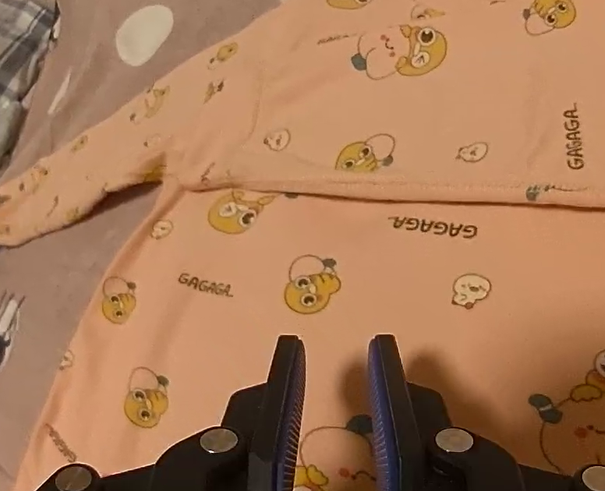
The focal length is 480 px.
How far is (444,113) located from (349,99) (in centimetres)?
5.2

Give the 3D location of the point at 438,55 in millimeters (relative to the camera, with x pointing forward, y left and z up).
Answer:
(205, -63, 89)

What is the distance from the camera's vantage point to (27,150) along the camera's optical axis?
0.485 m

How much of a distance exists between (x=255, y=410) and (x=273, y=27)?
272 millimetres

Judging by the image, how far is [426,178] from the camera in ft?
0.567

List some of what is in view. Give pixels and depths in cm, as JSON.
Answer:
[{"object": "peach long-sleeved shirt", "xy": [498, 316], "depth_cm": 13.2}, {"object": "chest", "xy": [538, 99], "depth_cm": 16.5}]

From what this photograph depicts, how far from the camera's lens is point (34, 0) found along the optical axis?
2.455 feet

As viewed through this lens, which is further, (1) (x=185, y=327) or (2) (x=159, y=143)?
(2) (x=159, y=143)

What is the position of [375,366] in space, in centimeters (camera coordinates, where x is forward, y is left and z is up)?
(10.6, -1.6, -2.8)

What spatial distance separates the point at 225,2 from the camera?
390mm

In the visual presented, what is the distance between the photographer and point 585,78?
15.6 centimetres

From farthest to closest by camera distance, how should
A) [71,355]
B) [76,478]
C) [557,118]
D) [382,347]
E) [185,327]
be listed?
[71,355]
[185,327]
[557,118]
[382,347]
[76,478]

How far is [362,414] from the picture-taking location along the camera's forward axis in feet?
0.455

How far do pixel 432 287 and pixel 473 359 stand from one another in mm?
29

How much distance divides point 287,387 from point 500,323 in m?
0.070

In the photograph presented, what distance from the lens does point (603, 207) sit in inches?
5.09

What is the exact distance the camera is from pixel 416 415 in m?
0.087

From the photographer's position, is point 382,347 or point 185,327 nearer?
point 382,347
